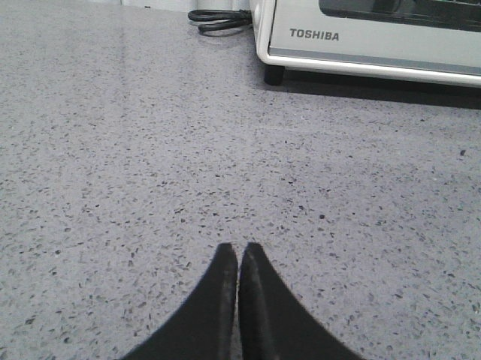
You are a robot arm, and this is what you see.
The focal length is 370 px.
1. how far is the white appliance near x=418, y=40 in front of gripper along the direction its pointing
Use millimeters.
~212 mm.
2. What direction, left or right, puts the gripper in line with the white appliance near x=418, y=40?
Right.
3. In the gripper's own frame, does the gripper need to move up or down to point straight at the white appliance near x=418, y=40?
Up.
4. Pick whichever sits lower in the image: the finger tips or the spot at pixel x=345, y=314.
The spot at pixel x=345, y=314.
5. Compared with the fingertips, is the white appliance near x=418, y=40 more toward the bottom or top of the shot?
Top.
